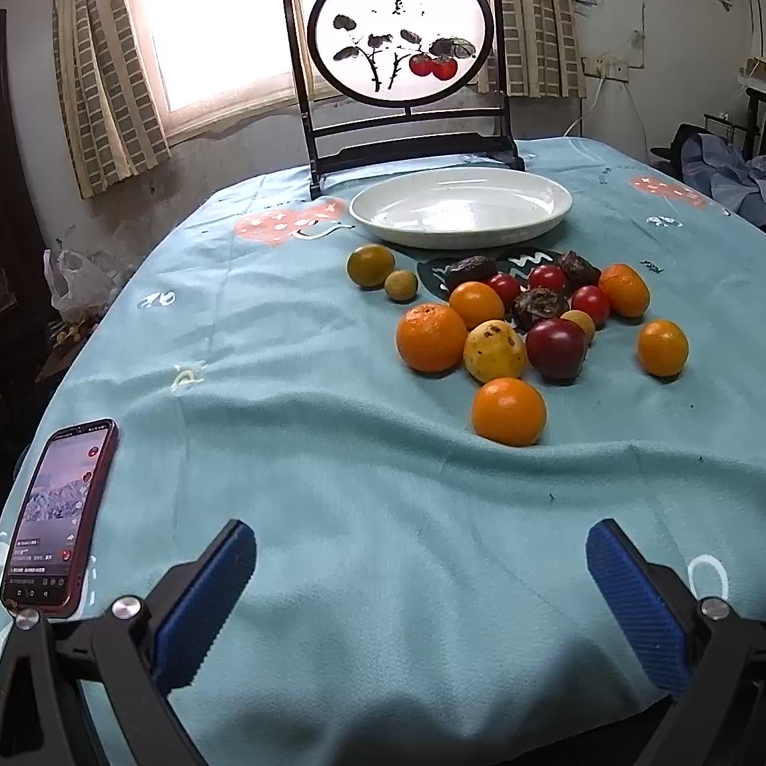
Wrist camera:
gripper aperture needed for the fruit @ 506,407?
It's about 1.5 in across.
Between the fruit @ 506,407 and the white plate @ 469,206, how far is it?
Straight line: 14.3 in.
Of the fruit @ 506,407 and the white plate @ 469,206, which is a longer way from the camera?
That's the white plate.
